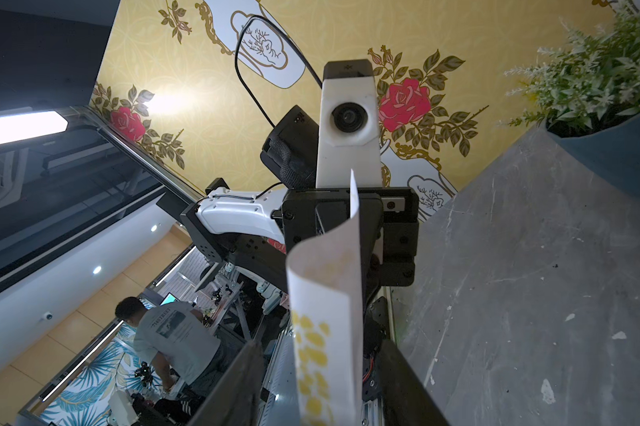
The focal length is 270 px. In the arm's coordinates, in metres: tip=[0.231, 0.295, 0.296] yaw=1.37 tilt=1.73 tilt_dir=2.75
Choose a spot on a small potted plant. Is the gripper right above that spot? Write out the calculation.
Small potted plant: at (607, 93)
Spot straight below the gripper: below the image
Gap right in the image ~ 0.254 m
Gap up in the image ~ 0.172 m
Image right, in the arm's axes = (cos(yaw), sin(yaw)) = (cos(1.37), sin(1.37)) = (0.199, 0.980)
Image up, in the arm's axes = (-sin(yaw), cos(yaw)) = (-0.980, 0.199)
Move = gap right * image right + gap up * image up = 0.254 * (0.199, 0.980) + 0.172 * (-0.980, 0.199) = (-0.118, 0.283) m
New position = tip + move = (0.231, 0.295) + (-0.118, 0.283) = (0.113, 0.578) m
Distance to move = sqrt((-0.118)**2 + 0.283**2) = 0.307 m
Lined up (within 0.02 m)? 0.307 >= 0.02, so no
